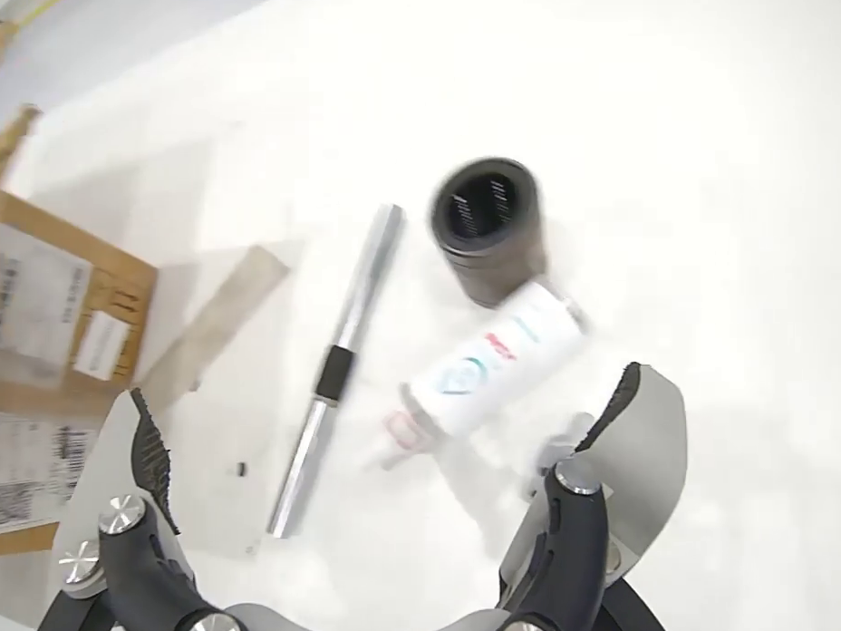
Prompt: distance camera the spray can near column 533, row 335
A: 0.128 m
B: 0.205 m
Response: B: 0.205 m

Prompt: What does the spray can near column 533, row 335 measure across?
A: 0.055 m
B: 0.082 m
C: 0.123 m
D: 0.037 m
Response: D: 0.037 m

